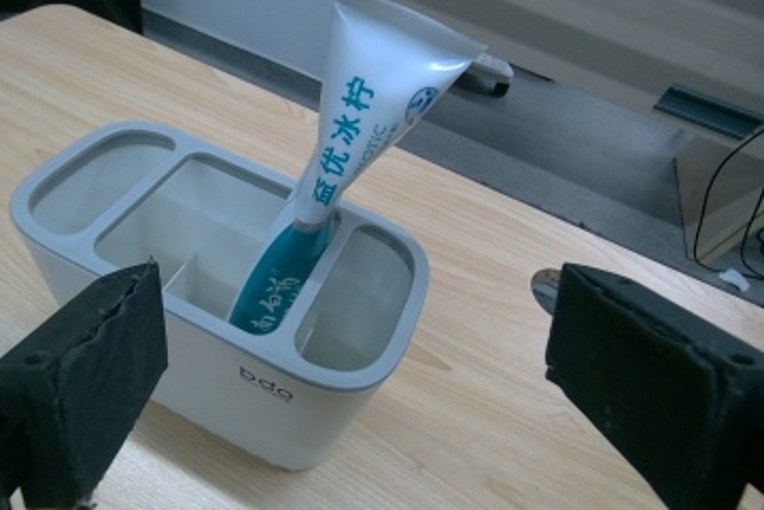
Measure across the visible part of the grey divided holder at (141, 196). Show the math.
Real span ~ 14.7 cm
Edge pixels: (20, 187), (389, 371)
Span in pixels = sqrt((389 - 20)**2 + (371 - 187)**2) = 412 px
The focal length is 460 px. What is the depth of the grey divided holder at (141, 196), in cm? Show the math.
Depth = focal length * real span / span in pixels = 460 * 14.7 / 412 = 16.4 cm
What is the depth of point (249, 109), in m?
0.413
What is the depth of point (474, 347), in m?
0.295
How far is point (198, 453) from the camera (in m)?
0.226
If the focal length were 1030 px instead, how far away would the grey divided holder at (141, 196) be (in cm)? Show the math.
Depth = focal length * real span / span in pixels = 1030 * 14.7 / 412 = 36.8 cm
